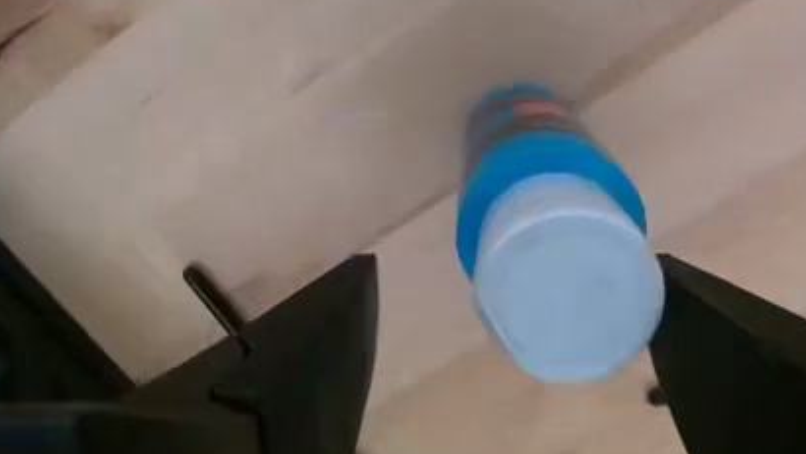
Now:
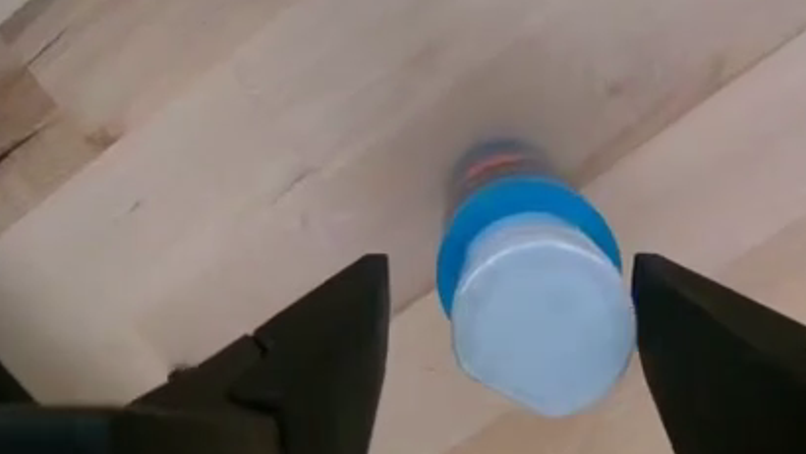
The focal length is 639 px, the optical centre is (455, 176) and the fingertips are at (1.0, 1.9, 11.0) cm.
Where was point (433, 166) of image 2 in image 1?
[453, 67]
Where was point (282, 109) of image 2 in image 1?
[294, 1]
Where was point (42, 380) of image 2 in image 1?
[58, 276]
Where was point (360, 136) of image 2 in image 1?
[375, 34]
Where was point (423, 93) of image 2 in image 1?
out of view
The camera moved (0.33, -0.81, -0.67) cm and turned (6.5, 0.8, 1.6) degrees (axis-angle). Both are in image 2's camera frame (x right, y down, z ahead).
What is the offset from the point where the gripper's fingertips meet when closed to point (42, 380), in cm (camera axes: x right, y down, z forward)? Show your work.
Match in image 1: (58, 276)
Lens distortion: small, but the shift is too small to rely on once the turn is undone
Depth: about 20.1 cm
Right of the camera: about -13.2 cm
Down from the camera: about 6.5 cm
Offset = (right, down, depth) - fingertips = (-13.2, 6.5, 20.1) - (1.0, 1.9, 11.0) = (-14.2, 4.6, 9.1) cm
Would closing now pinch that exact spot? no
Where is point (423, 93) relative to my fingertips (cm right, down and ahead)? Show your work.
Match in image 1: out of view, so can't triangulate
Depth: about 18.4 cm
Right of the camera = (x - centre x) * depth / focal length = (423 - 455) * 18.4 / 639 = -0.9 cm
Down from the camera = (y - centre y) * depth / focal length = (93 - 176) * 18.4 / 639 = -2.4 cm
Offset = (right, down, depth) - fingertips = (-0.9, -2.4, 18.4) - (1.0, 1.9, 11.0) = (-1.9, -4.3, 7.4) cm
Would closing now pinch that exact spot? no
